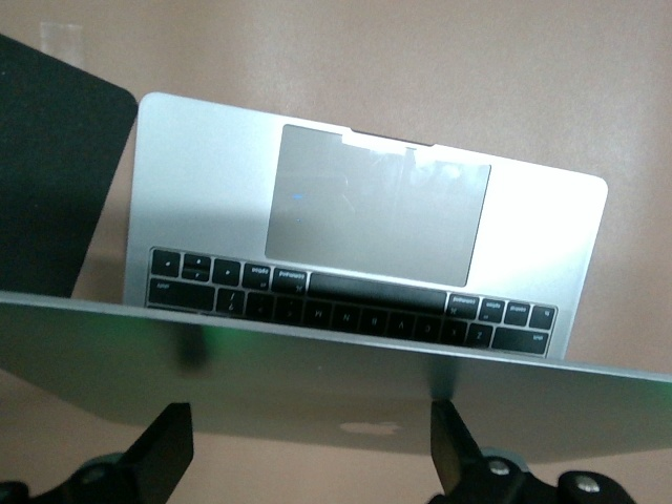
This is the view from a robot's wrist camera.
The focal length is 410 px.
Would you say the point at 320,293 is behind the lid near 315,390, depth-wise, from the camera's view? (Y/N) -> Y
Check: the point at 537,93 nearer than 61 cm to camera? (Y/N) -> Y
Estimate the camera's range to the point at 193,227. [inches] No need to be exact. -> 10 in.
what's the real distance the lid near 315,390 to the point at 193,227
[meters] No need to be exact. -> Straight line: 0.15 m.
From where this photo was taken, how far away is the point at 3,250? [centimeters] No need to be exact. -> 25 cm, roughly.
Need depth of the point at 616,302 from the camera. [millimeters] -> Roughly 293 mm from the viewpoint.
